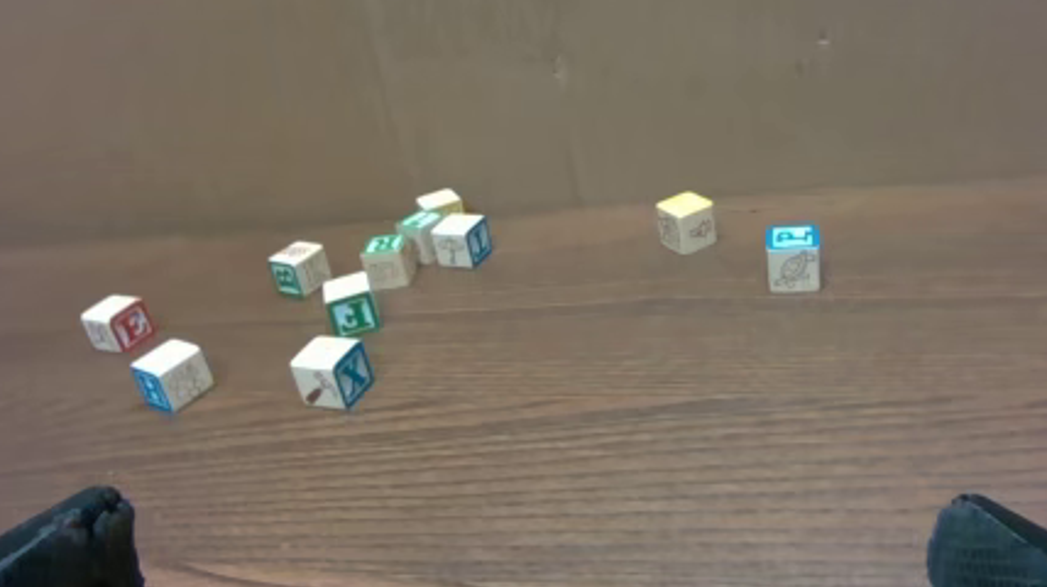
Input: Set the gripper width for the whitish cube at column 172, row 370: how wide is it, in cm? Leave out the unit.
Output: 4.4
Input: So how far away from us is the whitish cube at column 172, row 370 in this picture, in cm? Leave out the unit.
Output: 47.5
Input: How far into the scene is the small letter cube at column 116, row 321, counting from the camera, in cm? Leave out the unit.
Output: 55.6
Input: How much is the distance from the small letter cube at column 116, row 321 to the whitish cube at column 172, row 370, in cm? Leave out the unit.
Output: 11.5
